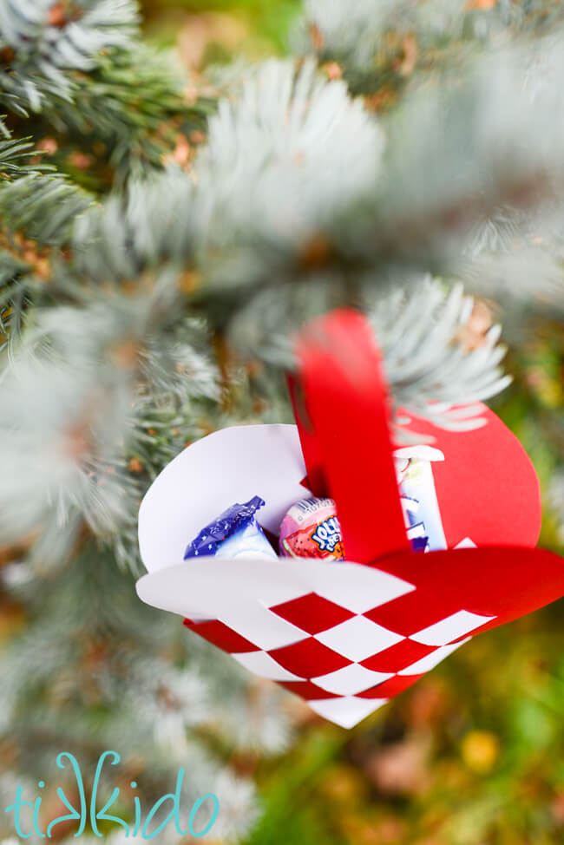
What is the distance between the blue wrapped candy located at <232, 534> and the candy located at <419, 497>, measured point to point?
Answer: 0.073 m
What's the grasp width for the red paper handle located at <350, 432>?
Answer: 0.028 m
